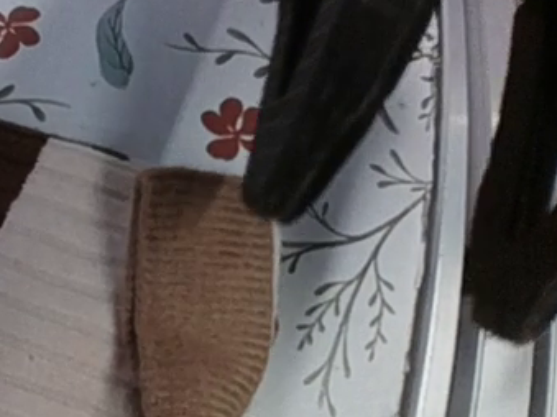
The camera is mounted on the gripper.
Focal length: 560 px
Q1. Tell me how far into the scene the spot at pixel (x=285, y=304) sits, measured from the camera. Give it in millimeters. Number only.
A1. 123

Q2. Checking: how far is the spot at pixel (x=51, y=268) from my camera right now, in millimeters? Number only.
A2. 100

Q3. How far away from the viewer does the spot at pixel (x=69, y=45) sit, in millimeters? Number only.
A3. 127

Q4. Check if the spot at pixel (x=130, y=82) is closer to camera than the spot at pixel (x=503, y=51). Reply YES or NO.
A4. YES

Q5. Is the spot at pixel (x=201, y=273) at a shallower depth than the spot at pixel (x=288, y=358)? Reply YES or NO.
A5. YES

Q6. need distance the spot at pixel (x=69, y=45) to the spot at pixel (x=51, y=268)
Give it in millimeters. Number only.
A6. 59

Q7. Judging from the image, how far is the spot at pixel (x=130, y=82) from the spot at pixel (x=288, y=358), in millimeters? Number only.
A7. 74

